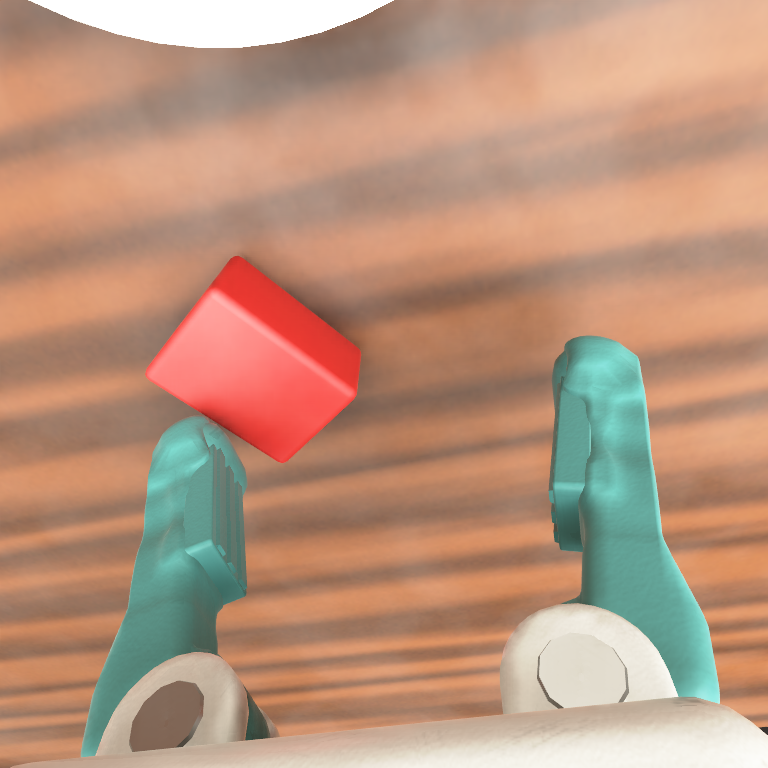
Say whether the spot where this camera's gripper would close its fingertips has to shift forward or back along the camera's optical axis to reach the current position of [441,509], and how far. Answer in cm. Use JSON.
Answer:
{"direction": "forward", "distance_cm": 4.9}

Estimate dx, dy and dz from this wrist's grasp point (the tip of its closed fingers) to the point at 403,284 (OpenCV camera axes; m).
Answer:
(0.004, -0.031, 0.007)

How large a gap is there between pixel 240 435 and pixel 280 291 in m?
0.04

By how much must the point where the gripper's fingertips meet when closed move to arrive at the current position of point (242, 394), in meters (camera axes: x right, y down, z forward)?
(-0.033, -0.005, -0.001)

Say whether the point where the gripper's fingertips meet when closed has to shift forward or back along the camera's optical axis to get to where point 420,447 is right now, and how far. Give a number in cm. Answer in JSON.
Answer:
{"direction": "forward", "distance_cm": 3.5}

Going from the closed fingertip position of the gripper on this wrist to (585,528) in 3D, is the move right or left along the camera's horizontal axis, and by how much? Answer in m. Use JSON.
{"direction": "right", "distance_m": 0.029}

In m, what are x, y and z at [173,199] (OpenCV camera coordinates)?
(-0.047, -0.042, 0.120)

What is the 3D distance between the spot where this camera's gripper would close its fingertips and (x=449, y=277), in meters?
0.04

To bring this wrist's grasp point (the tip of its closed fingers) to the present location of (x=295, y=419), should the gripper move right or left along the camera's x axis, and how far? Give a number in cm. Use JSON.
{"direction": "left", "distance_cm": 2.2}

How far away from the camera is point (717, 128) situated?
11.0cm

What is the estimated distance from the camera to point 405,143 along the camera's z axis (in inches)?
4.43

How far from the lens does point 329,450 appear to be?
6.28 inches

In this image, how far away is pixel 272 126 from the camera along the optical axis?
111mm

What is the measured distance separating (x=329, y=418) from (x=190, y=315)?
0.126 feet

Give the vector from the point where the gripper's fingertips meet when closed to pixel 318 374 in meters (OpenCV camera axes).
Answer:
(-0.016, -0.009, -0.004)

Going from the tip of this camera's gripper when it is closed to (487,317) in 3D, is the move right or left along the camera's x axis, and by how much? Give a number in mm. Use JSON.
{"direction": "right", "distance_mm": 25}

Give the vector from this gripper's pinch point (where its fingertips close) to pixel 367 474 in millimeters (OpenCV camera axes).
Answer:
(-6, 21, 42)

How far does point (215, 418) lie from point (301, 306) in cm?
3.4

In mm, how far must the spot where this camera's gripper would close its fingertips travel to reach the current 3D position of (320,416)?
16

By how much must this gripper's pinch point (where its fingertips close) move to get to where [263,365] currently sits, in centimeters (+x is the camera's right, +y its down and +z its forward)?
(-2.8, -1.1, -0.5)
